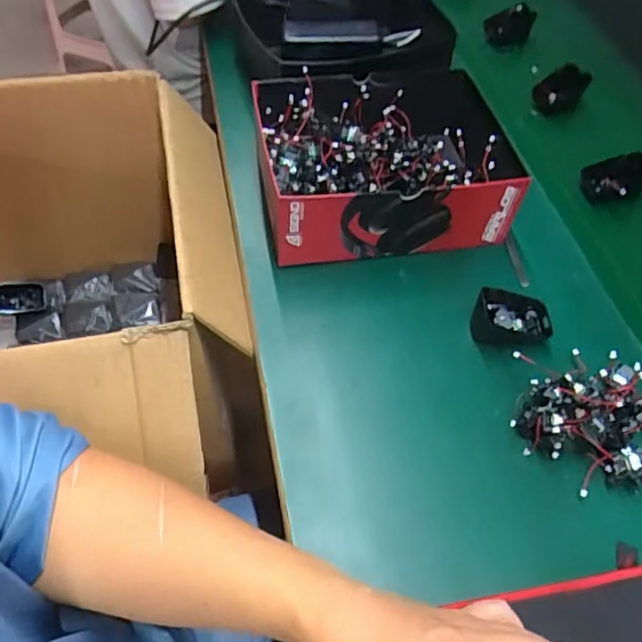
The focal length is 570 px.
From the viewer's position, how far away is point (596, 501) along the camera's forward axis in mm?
436

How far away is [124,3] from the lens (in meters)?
0.739

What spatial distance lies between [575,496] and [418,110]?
17.11 inches

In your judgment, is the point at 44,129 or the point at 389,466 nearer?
the point at 389,466

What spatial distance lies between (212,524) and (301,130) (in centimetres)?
39.6

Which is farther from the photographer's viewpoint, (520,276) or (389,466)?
(520,276)

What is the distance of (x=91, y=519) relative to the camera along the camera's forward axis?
35.9 cm

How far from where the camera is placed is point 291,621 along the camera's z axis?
1.133 feet

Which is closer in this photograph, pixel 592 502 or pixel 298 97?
pixel 592 502

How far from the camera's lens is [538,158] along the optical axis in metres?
0.685

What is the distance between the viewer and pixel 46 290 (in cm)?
83.4

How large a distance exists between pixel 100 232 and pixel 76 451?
1.606 ft

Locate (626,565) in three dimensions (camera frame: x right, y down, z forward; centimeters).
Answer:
(21.9, 17.5, 40.9)

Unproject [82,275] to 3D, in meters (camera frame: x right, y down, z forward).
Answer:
(-0.360, -0.068, 0.863)

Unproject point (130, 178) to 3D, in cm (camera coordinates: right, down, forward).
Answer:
(-24.2, -18.1, 72.4)

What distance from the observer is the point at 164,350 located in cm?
46.7

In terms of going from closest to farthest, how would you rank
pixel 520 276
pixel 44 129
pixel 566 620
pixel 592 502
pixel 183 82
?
pixel 566 620 < pixel 592 502 < pixel 520 276 < pixel 44 129 < pixel 183 82

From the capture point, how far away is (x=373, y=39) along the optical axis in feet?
2.303

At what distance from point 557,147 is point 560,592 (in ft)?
1.653

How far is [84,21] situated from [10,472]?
170.2 cm

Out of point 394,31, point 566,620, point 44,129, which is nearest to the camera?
point 566,620

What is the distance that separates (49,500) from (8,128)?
473 millimetres

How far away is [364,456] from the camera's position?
1.583 ft
